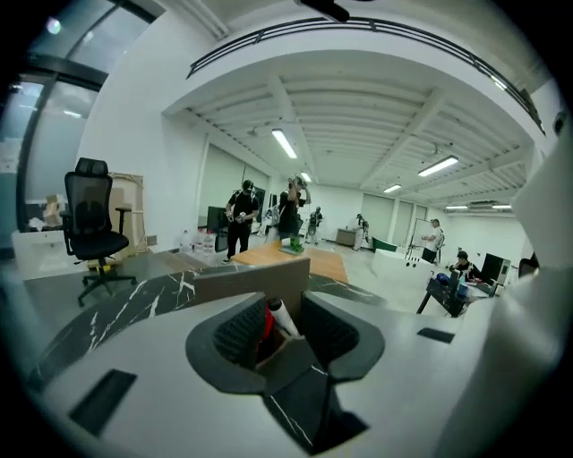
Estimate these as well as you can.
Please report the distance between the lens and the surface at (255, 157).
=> Close to 4.35 m.
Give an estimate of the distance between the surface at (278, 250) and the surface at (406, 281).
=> My estimate is 3.47 m.
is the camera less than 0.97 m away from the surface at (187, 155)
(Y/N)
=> N
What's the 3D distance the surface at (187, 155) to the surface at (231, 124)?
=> ~1.17 m
